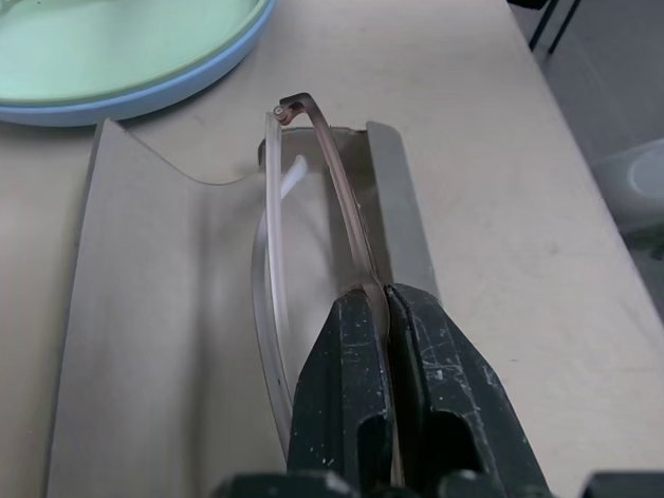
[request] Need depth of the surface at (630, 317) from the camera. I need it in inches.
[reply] Roughly 6.1 in.
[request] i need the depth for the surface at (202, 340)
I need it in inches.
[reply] Roughly 5.4 in.
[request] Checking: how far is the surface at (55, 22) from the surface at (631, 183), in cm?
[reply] Roughly 43.4 cm.
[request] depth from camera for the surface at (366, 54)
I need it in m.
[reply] Roughly 0.211 m.
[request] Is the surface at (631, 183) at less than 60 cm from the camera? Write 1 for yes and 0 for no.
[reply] 1
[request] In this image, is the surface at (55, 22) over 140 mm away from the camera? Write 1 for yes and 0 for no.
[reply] 1
